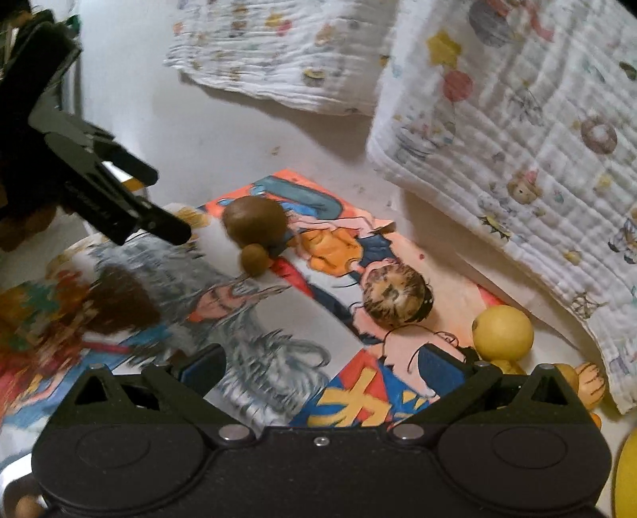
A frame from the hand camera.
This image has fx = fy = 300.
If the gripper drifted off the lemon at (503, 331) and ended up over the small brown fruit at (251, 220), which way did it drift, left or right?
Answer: left
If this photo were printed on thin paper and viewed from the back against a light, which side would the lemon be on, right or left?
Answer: left
